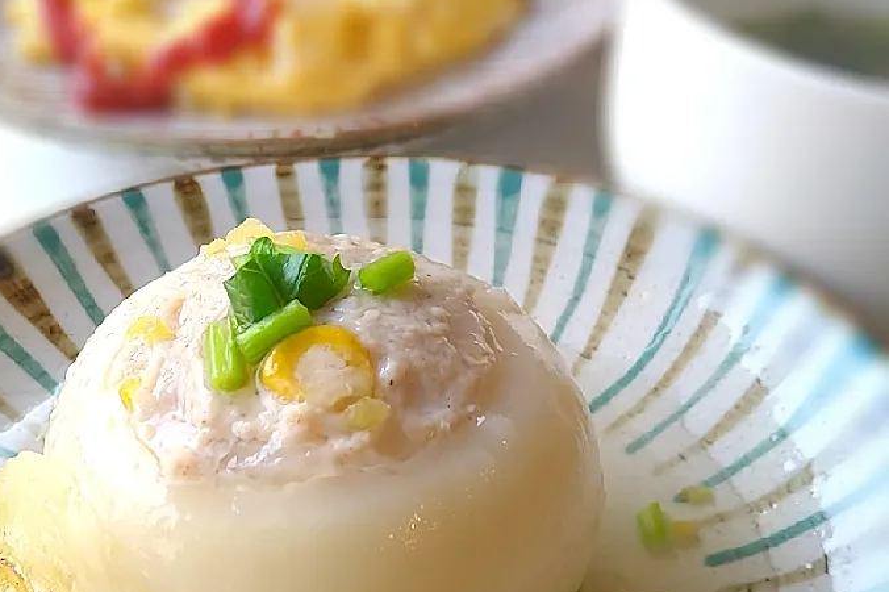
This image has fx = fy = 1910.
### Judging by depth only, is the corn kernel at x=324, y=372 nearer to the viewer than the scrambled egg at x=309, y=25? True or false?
true

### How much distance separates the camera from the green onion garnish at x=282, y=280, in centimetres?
22.4 centimetres, roughly.

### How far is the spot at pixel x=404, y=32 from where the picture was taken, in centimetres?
37.7 centimetres, roughly.

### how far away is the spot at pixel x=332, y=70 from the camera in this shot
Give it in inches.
It's 14.7 inches away.

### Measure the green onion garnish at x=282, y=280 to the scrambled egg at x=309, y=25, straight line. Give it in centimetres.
Straight line: 16.3 centimetres.

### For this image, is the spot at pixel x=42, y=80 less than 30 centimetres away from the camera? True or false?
false

